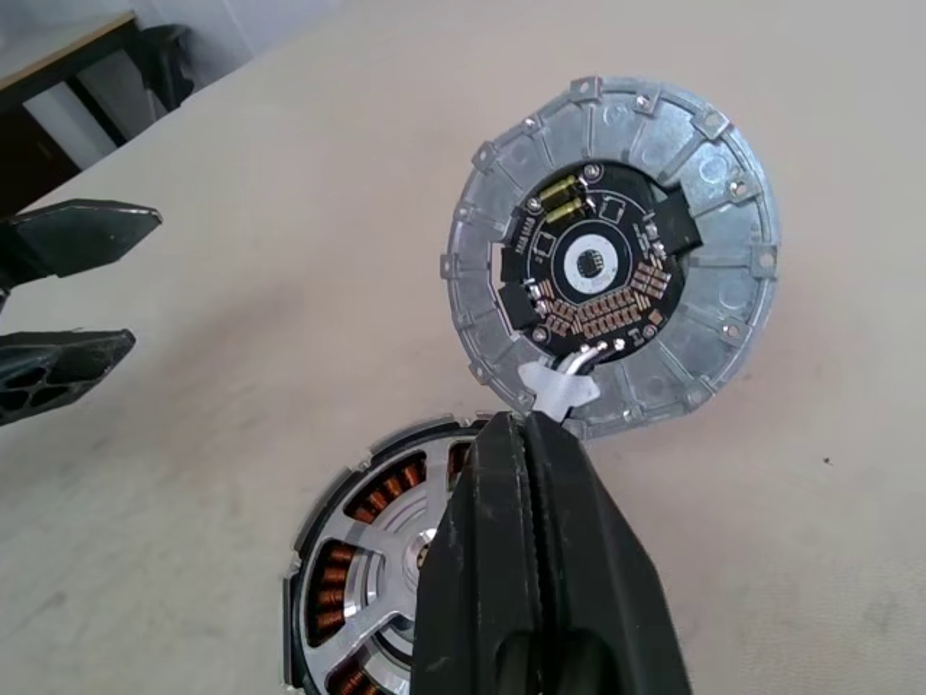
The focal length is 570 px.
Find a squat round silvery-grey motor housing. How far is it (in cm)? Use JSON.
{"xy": [641, 267], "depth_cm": 11.9}
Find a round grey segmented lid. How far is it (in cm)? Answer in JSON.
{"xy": [654, 129], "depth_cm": 11.3}
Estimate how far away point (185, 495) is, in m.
0.210
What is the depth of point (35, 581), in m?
0.206
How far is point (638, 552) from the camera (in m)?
0.068
